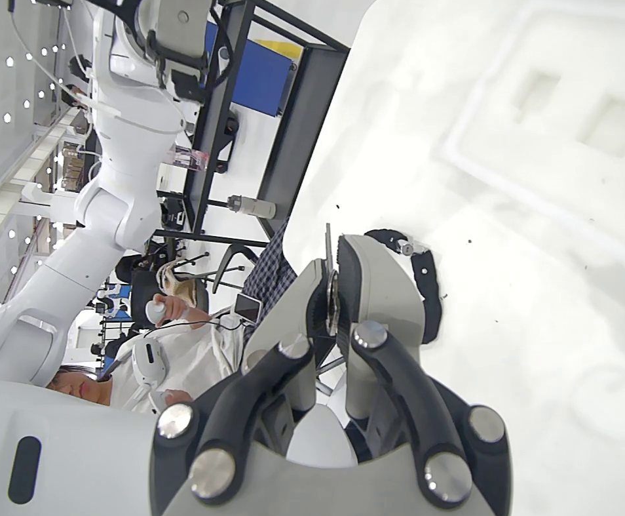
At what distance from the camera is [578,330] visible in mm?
284

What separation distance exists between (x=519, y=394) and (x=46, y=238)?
22.336 feet

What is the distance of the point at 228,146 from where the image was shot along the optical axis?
3.673m

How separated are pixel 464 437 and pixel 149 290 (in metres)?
2.783

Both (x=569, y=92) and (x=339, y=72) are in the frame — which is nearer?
(x=569, y=92)

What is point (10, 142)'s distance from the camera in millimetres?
4843

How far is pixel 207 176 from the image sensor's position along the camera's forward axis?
111.1 centimetres

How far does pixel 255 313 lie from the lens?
1.010 metres

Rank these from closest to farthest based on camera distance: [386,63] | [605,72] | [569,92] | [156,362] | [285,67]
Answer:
[605,72], [569,92], [386,63], [156,362], [285,67]

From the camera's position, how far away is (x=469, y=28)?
0.413 meters

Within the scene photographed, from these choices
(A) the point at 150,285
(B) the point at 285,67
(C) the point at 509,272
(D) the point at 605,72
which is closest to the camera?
(D) the point at 605,72

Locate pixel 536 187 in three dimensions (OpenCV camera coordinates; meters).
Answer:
(0.234, -0.074, 0.301)

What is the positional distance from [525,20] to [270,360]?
46.3cm

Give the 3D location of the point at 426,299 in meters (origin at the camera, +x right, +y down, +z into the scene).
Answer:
(0.159, 0.059, 0.431)

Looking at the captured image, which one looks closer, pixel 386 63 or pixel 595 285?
pixel 595 285

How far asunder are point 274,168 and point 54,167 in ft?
17.944

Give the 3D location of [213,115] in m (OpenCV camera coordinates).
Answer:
(-0.345, -0.493, 1.109)

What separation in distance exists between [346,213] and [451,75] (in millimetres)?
296

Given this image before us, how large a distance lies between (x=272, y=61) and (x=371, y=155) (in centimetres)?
184.4

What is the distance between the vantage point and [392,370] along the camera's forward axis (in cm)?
7.4

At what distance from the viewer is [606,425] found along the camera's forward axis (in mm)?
254

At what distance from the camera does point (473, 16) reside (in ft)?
1.338

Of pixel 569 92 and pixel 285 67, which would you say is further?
pixel 285 67
